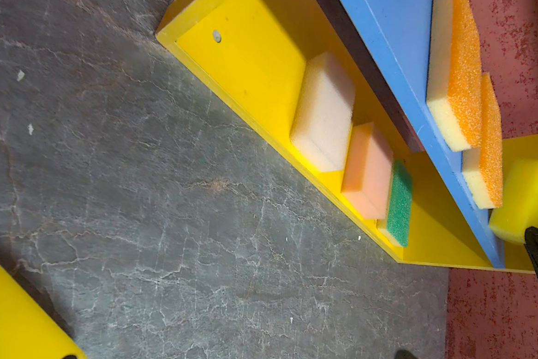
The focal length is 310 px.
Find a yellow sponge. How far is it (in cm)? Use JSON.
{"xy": [530, 185], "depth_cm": 37.8}
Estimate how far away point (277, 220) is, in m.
0.330
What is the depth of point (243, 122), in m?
0.305
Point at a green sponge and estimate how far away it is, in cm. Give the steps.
Location: (395, 225)
Edge pixels: (391, 242), (399, 161)
Apparent size = √((399 − 391)² + (242 − 161)²) = 81 px
Real size ≈ 12.2 cm
Depth = focal length × real size ÷ apparent size = 310 × 12.2 ÷ 81 = 46.7 cm
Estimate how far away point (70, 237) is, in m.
0.193
